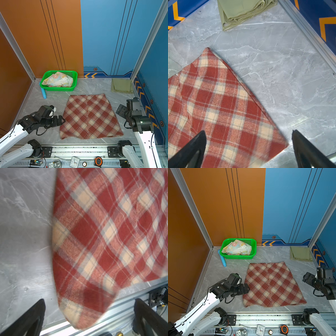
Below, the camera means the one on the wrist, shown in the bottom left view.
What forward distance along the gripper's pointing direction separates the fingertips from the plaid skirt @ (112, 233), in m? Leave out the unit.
0.17
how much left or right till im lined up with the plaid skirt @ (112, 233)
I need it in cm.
6 right
